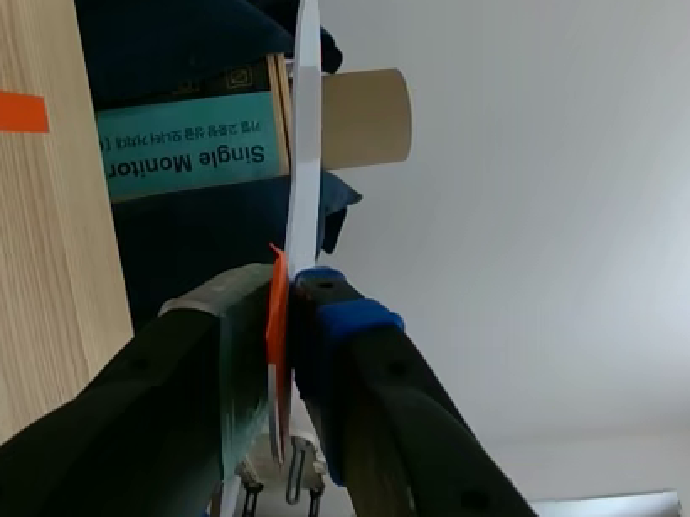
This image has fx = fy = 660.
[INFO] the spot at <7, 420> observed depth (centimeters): 30
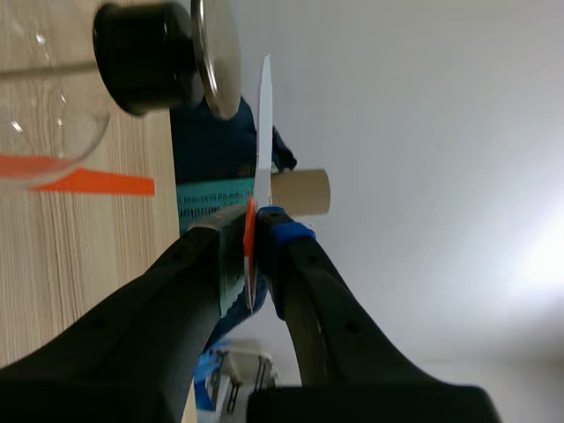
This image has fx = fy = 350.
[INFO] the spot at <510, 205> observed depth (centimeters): 119
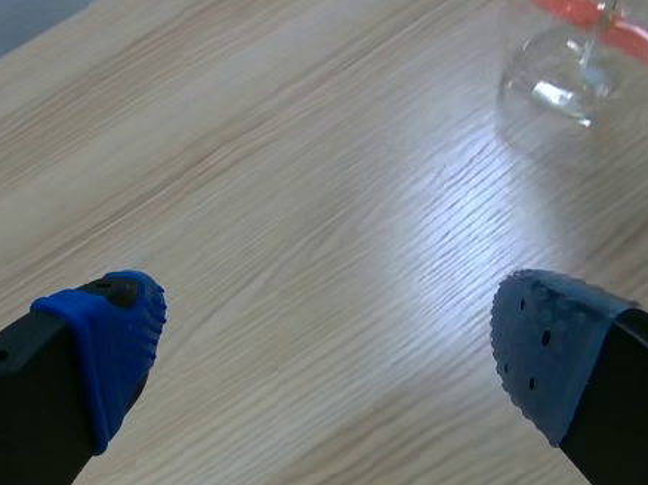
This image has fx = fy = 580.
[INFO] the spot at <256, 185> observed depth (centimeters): 33
